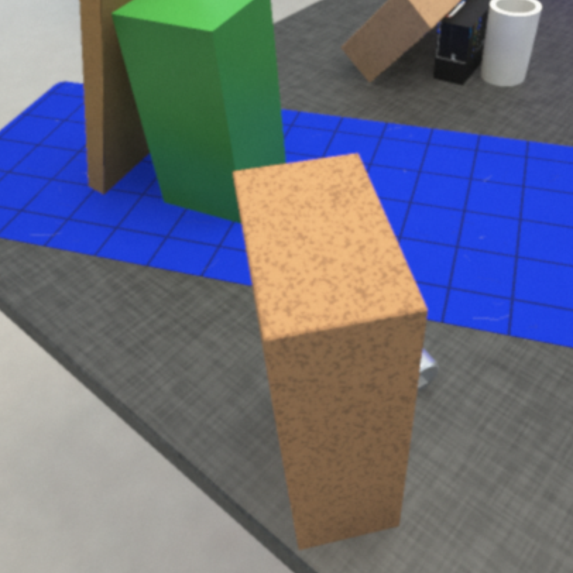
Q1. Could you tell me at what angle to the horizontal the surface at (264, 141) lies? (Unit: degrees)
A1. 90

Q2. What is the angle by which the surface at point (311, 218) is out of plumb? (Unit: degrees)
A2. 90

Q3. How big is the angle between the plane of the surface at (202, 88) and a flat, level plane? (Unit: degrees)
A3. 90

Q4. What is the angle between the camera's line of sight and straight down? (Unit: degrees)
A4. 44

